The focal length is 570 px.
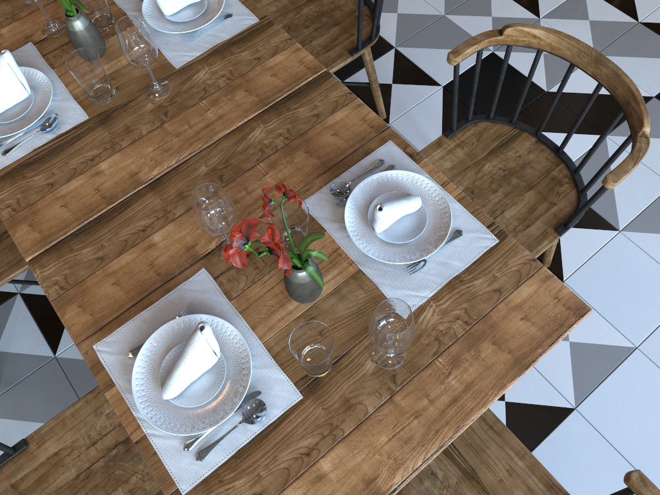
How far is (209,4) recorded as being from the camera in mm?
1608

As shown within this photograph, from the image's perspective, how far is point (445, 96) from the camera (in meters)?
2.39

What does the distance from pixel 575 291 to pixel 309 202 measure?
1.15 meters

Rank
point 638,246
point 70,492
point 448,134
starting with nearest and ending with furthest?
point 70,492, point 448,134, point 638,246

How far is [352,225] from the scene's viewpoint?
4.08ft

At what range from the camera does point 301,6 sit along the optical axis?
2008 millimetres

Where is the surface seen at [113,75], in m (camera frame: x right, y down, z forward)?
(-0.57, -0.39, 1.50)

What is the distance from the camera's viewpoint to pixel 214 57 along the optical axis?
4.98 feet

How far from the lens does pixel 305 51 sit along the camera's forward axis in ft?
4.96

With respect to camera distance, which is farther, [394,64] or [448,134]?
[394,64]

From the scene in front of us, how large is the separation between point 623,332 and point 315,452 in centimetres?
130

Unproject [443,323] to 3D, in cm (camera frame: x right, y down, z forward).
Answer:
(23, 20, 114)

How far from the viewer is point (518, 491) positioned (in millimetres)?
1249

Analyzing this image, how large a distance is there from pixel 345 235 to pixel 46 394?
50.2 inches

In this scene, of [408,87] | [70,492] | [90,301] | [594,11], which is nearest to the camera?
[90,301]

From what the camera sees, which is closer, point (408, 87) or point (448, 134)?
point (448, 134)

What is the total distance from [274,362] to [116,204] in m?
0.54

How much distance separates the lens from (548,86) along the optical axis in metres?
2.39

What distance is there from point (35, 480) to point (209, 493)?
559 millimetres

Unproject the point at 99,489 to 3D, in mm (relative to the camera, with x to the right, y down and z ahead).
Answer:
(-522, 603, 1294)

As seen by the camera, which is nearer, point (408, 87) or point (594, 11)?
point (408, 87)

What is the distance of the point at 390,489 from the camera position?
1003 mm

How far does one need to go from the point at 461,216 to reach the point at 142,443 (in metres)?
0.79
